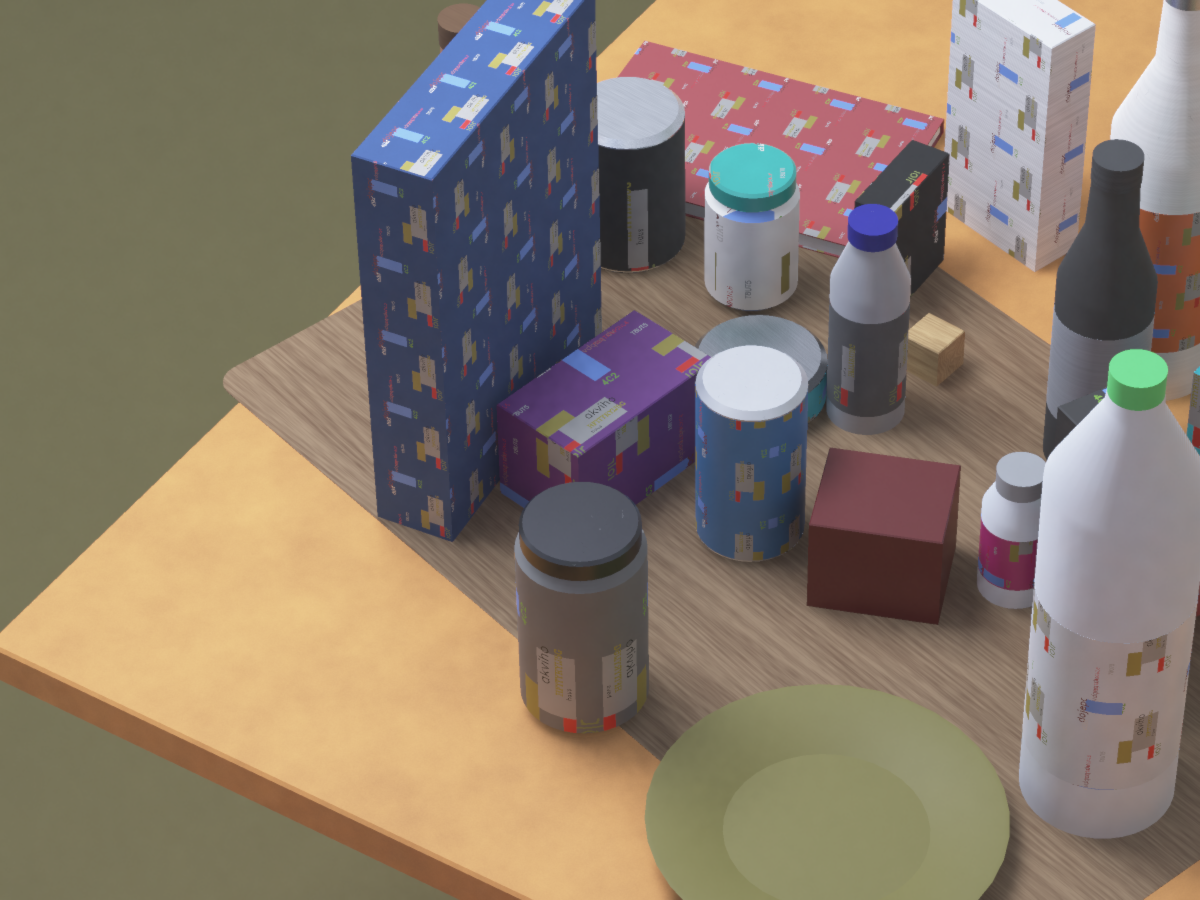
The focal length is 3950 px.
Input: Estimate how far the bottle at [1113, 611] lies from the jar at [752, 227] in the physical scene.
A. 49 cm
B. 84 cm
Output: A.
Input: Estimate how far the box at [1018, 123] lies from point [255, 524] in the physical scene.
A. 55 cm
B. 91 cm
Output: A.
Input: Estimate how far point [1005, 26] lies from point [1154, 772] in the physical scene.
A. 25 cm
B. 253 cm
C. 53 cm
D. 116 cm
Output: C.
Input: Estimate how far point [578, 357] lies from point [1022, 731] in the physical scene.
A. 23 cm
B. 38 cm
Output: B.
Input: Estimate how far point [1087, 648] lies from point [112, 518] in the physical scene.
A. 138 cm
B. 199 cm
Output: A.
